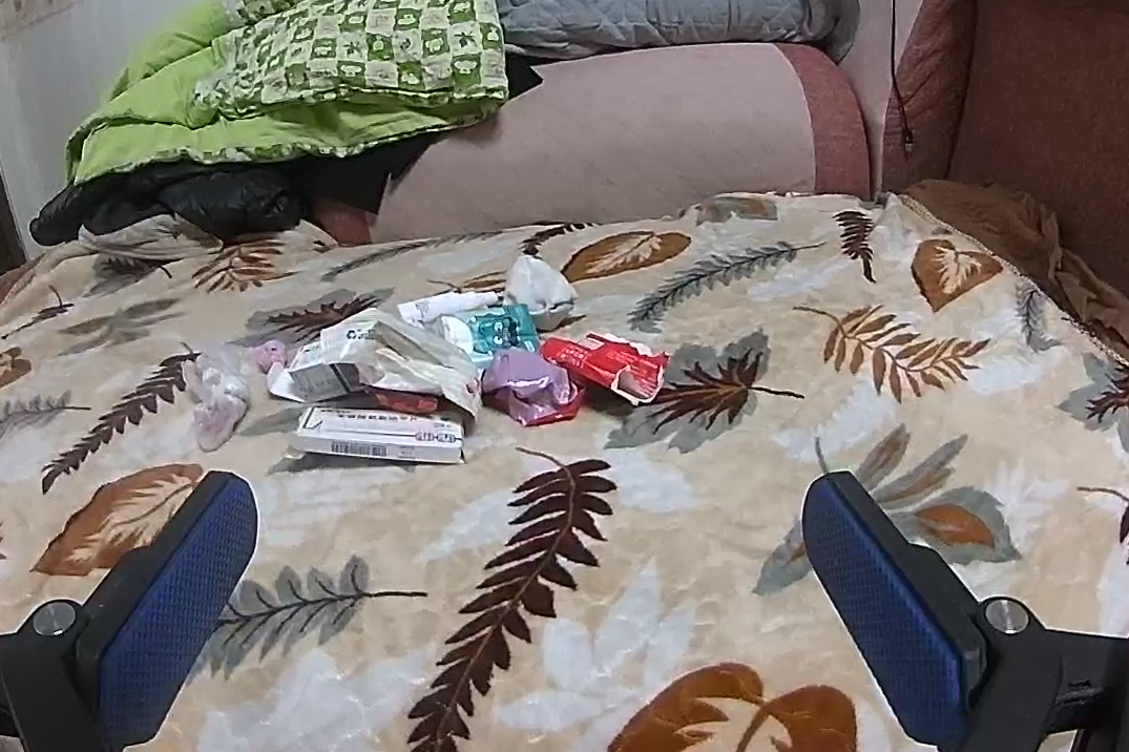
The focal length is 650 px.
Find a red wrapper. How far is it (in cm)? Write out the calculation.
Location: (608, 360)
Opposite edges: (545, 340), (662, 383)
Size in pixels = sqrt((662 - 545)^2 + (383 - 340)^2) = 125 px
True size ≈ 9.1 cm
Depth = focal length * true size / size in pixels = 650 * 9.1 / 125 = 47.3 cm
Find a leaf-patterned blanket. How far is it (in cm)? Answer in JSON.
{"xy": [556, 683], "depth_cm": 25.6}
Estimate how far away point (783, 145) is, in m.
0.821
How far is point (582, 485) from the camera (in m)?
0.377
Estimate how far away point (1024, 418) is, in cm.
34.9
